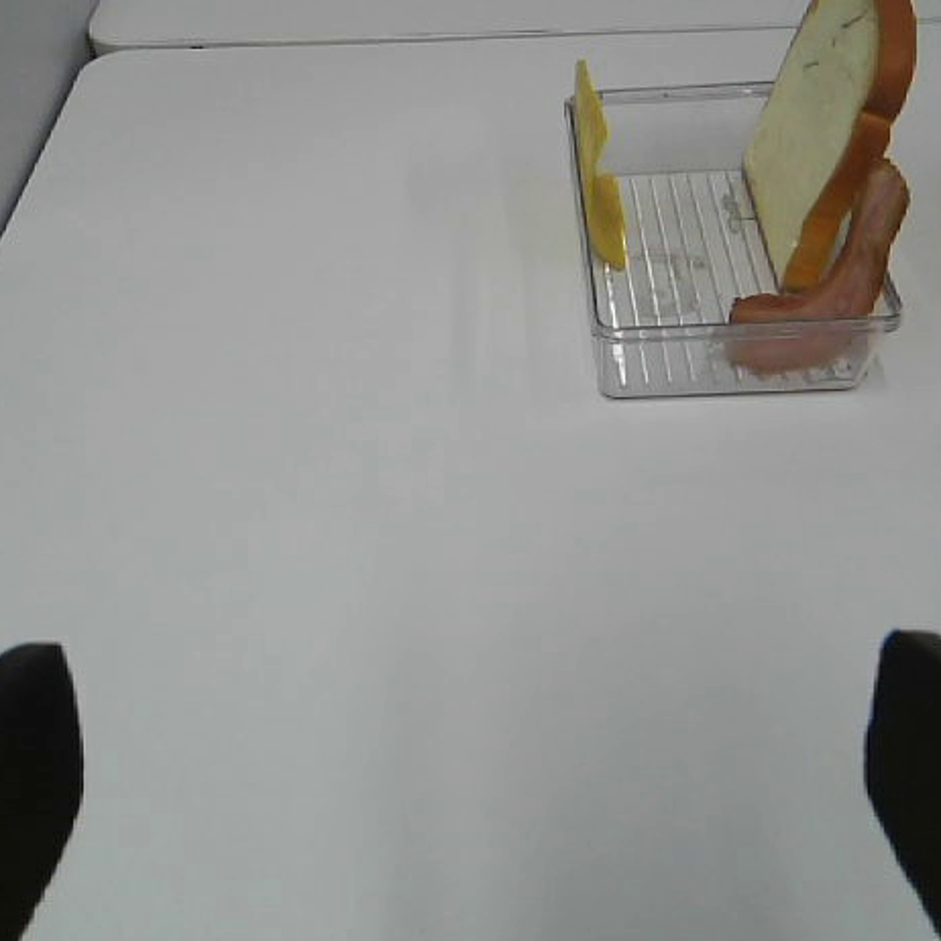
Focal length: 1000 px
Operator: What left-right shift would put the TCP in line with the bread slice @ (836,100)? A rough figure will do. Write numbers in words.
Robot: right seventeen centimetres
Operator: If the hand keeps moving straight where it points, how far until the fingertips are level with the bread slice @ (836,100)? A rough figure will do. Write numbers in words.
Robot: thirty-nine centimetres
